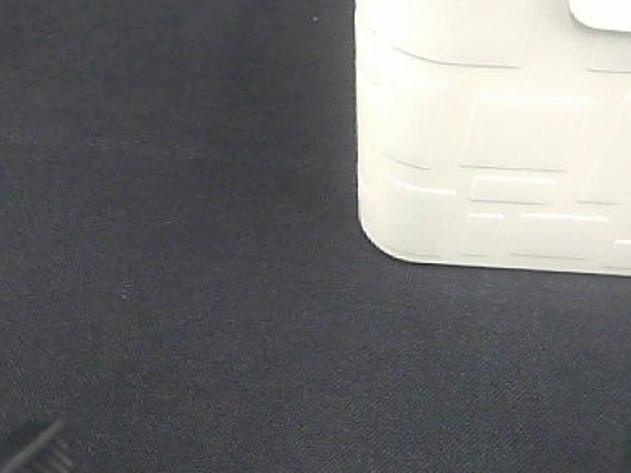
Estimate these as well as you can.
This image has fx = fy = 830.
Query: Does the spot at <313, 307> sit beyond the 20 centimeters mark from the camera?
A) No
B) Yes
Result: B)
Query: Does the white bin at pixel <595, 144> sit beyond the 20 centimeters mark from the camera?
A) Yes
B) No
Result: A)
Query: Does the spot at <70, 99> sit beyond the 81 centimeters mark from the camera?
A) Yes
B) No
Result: B)
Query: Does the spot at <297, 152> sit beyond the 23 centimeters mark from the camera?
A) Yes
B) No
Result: A)
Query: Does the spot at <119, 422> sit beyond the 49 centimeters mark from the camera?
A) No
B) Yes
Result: A)
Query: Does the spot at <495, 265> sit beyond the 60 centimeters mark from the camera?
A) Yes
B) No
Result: B)
